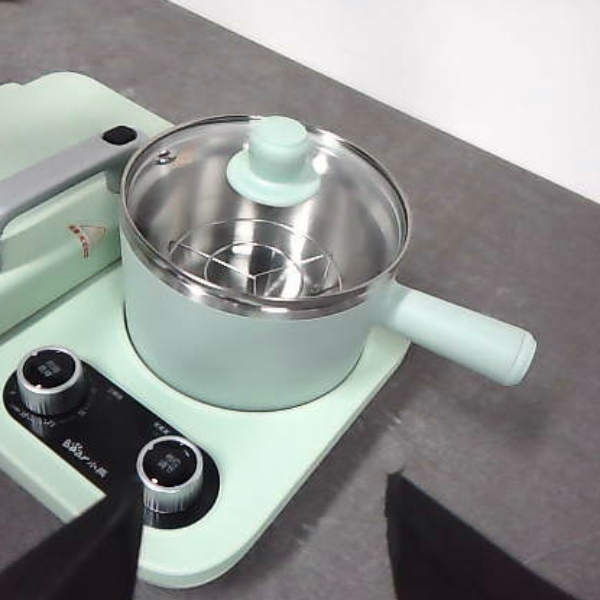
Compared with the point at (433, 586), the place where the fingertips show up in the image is higher.
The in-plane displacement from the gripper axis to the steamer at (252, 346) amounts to 1cm to the left and 5cm down.
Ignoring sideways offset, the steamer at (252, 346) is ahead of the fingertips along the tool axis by 20cm.
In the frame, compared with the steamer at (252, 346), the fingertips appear lower.
